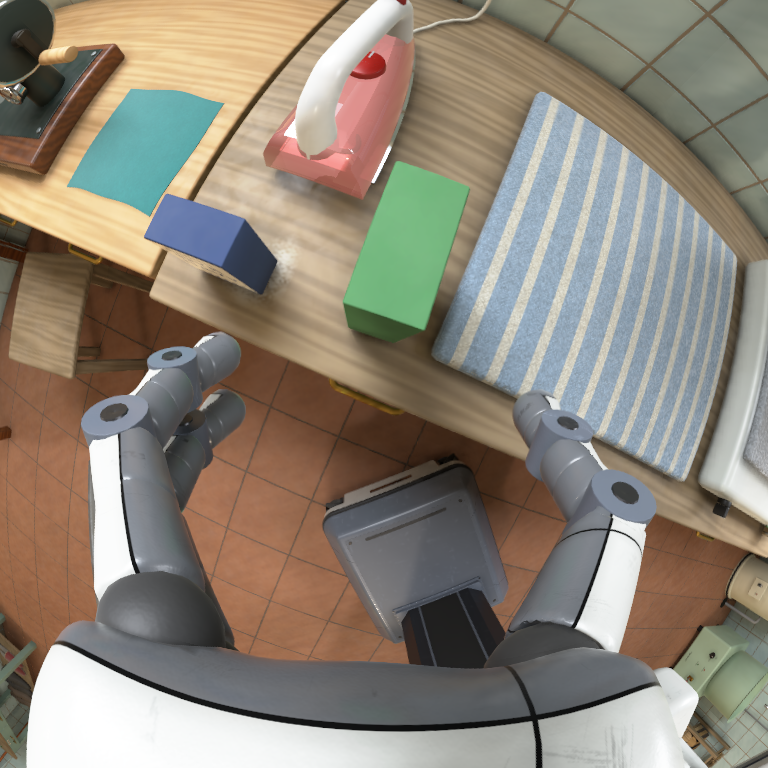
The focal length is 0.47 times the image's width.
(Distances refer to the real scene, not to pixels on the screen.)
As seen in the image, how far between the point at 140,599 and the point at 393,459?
3.947ft

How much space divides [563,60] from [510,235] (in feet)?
1.242

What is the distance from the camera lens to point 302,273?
351mm

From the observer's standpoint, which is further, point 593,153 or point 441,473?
point 441,473

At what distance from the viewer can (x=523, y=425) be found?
11.8cm

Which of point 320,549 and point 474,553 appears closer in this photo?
point 474,553

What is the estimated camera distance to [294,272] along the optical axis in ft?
1.148

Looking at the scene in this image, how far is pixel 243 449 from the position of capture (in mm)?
1167

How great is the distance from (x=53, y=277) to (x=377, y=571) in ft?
4.065

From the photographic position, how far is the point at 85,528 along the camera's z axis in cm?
112.8

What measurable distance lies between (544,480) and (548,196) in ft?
1.214

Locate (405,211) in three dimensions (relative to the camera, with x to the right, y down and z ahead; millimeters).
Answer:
(13, -102, 198)

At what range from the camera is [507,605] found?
4.261 feet

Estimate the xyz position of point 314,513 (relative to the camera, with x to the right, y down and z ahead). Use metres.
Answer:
(-0.244, 0.455, 1.202)

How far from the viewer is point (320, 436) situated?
3.888 ft

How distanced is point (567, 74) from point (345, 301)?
542 millimetres

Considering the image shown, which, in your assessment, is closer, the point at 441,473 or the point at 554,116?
the point at 554,116

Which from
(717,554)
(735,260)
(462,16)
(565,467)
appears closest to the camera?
(565,467)

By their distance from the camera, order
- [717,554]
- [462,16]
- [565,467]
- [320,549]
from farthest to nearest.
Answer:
[717,554] > [320,549] > [462,16] > [565,467]

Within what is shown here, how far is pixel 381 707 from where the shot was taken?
0.023 m

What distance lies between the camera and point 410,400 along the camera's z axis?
0.368m

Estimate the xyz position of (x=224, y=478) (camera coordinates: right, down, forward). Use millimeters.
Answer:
(-565, 335, 1167)

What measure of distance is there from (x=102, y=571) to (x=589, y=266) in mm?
449
